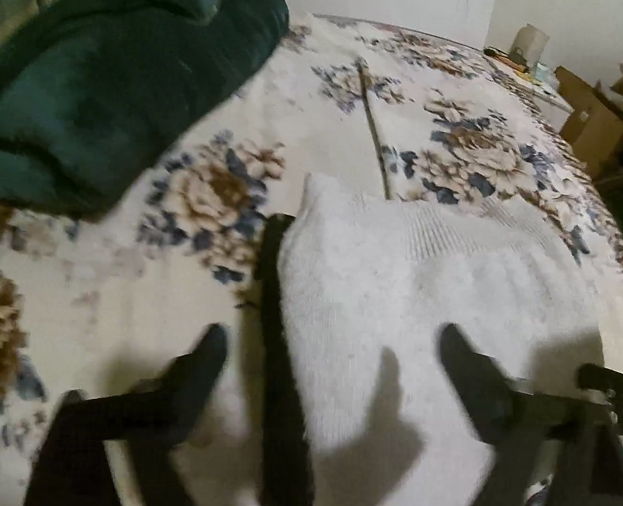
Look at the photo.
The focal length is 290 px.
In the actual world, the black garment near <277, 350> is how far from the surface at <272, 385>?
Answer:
2.5cm.
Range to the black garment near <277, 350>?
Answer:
18.8cm.
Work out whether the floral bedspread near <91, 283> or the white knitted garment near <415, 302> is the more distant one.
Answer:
The floral bedspread.
